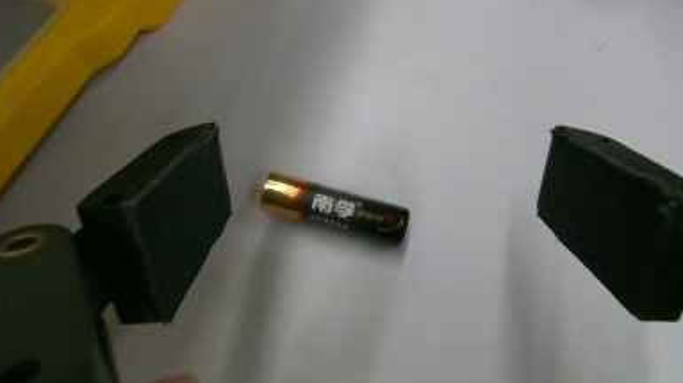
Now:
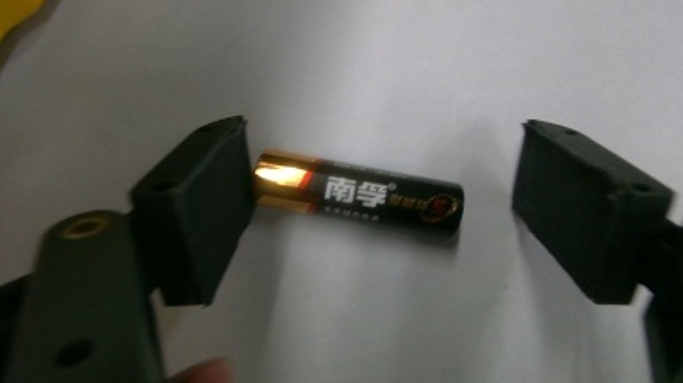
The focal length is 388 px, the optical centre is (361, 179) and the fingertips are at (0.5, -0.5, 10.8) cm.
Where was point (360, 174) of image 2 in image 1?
[337, 194]
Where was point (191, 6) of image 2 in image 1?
[226, 63]
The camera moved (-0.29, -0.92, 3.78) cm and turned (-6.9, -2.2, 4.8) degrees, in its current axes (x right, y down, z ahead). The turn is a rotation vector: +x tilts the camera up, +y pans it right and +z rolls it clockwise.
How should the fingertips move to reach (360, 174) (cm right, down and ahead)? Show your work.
Match in image 1: (337, 194)
Lens distortion: small
Without the rotation = (337, 194) rotated by (6.9, 2.2, -4.8) degrees = (351, 149)
Parallax in y = 149 - 174 = -25 px
Pixels from centre = 149 - 179 = -30 px
Depth = (focal length * move down - pixels from centre * move ahead) / parallax = (388 * (-0.92) - (-30) * 3.78) / (-25) = (-356.96 - (-113.4)) / (-25) = -243.56 / (-25) = 9.7 cm
Right of the camera = (x - centre x) * depth / focal length = (360 - 361) * 9.7 / 388 = 0.0 cm
Down from the camera = (y - centre y) * depth / focal length = (174 - 179) * 9.7 / 388 = -0.1 cm
From the fingertips = (right, down, depth) - fingertips = (0.0, -0.1, 9.7) - (0.5, -0.5, 10.8) = (-0.5, 0.4, -1.1) cm
Between the fingers? yes
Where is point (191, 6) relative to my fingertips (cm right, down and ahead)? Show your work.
Match in image 1: (226, 63)
Lens distortion: small
Without the rotation = (226, 63) rotated by (6.9, 2.2, -4.8) degrees = (226, 24)
Parallax in x = 226 - 191 = 35 px
Pixels from centre = 226 - 361 = -135 px
Depth = (focal length * move right - pixels from centre * move ahead) / parallax = (388 * (-0.29) - (-135) * 3.78) / 35 = (-112.52 - (-510.3)) / 35 = 397.78 / 35 = 11.4 cm
Right of the camera = (x - centre x) * depth / focal length = (191 - 361) * 11.4 / 388 = -5.0 cm
Down from the camera = (y - centre y) * depth / focal length = (6 - 179) * 11.4 / 388 = -5.1 cm
From the fingertips = (right, down, depth) - fingertips = (-5.0, -5.1, 11.4) - (0.5, -0.5, 10.8) = (-5.5, -4.6, 0.6) cm
Between the fingers? no
